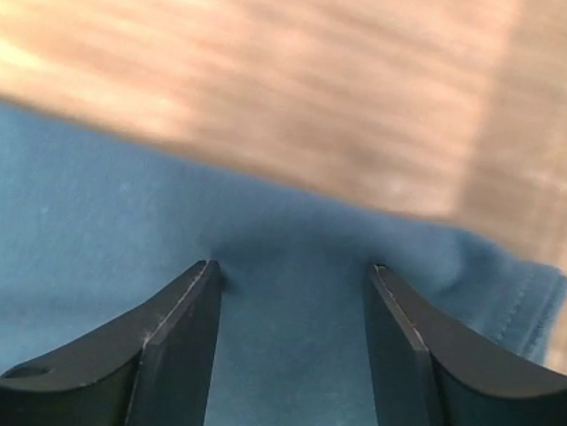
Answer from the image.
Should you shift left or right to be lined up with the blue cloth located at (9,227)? left
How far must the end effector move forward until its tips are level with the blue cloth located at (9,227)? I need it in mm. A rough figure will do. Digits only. 9
